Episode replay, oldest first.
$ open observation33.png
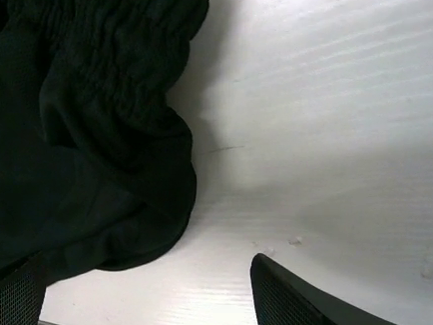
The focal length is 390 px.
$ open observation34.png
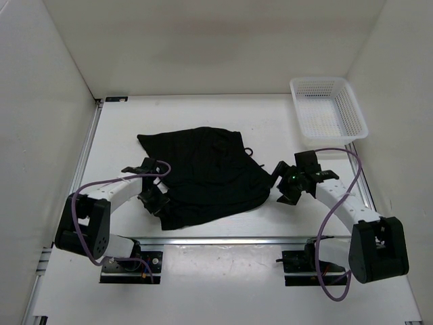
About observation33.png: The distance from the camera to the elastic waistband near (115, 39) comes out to thirteen centimetres.
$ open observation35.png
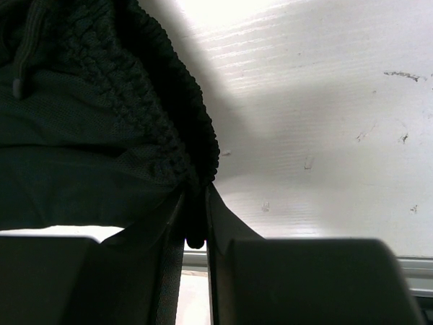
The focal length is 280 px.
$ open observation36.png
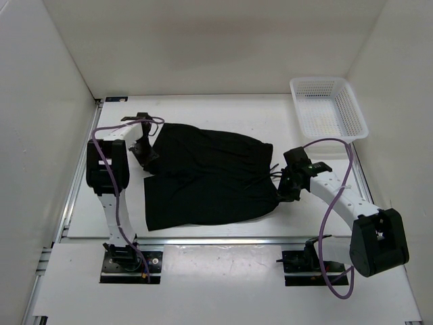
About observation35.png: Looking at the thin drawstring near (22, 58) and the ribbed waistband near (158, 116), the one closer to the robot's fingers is the ribbed waistband.
